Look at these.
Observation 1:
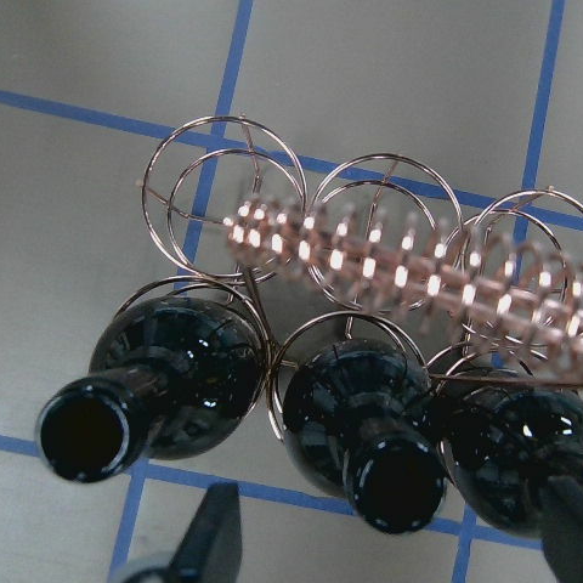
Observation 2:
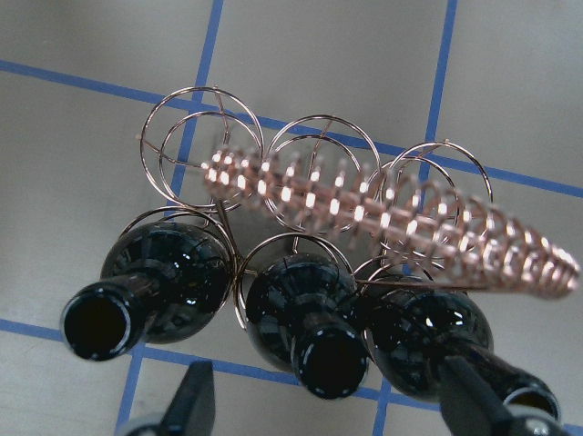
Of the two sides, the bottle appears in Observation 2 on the left.
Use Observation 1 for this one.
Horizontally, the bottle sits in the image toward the left.
